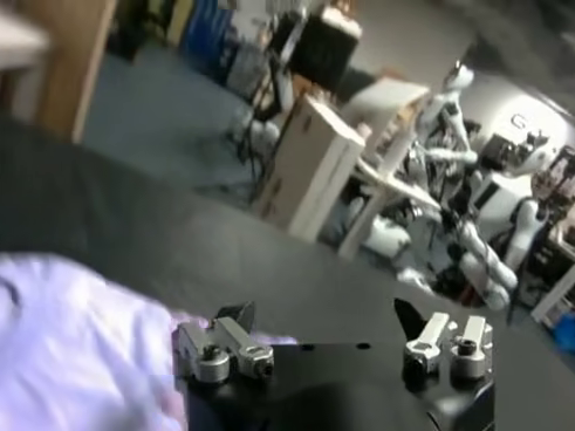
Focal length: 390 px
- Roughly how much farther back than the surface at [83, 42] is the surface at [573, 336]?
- ~2.23 meters
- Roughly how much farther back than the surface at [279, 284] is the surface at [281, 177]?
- ~1.21 meters
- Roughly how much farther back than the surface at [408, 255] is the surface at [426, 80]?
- ~3.66 meters
